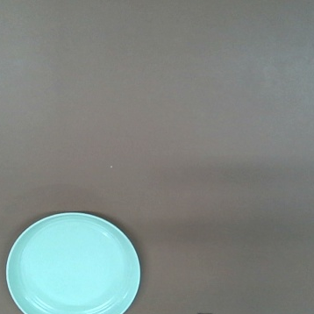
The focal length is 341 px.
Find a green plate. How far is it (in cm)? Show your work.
Position in the image: (73, 272)
Edge pixels: (6, 272), (140, 272)
Size in pixels = 140 - 6 = 134 px
Physical size: about 19.7 cm
Distance from the camera = focal length * physical size / size in pixels = 341 * 19.7 / 134 = 50.1 cm
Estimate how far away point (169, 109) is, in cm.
46.7
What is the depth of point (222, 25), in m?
0.44
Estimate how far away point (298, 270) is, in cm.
54.1
